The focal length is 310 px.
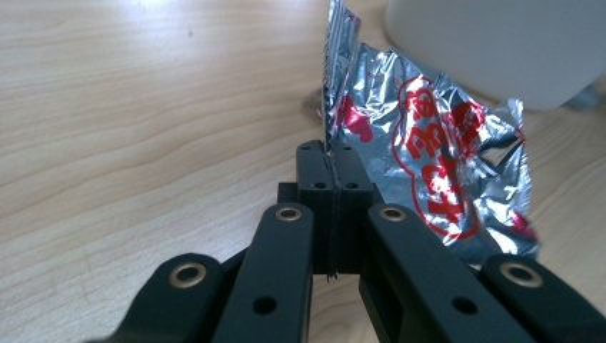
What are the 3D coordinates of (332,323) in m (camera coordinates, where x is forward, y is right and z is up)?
(0.132, 0.012, -0.065)

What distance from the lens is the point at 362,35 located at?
27.6cm

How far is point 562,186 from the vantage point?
220 mm

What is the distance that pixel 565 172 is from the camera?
0.756 feet

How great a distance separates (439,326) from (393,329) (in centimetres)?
2.5

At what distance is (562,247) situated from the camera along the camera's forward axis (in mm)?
187

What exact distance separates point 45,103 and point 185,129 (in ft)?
0.235

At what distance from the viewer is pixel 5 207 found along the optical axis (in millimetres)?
129

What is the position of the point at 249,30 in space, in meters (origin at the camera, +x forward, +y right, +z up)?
(0.241, -0.042, 0.110)

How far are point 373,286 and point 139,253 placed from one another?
0.101 meters

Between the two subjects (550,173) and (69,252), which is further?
(550,173)

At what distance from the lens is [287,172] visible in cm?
17.3

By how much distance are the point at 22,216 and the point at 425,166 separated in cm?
18.4

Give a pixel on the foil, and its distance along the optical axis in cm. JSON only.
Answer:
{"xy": [420, 150], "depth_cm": 16.2}

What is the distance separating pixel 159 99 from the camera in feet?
0.592

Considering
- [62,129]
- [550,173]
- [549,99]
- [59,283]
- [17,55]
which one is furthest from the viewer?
[549,99]

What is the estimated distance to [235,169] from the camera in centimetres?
16.6

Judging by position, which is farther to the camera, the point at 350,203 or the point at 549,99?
the point at 549,99
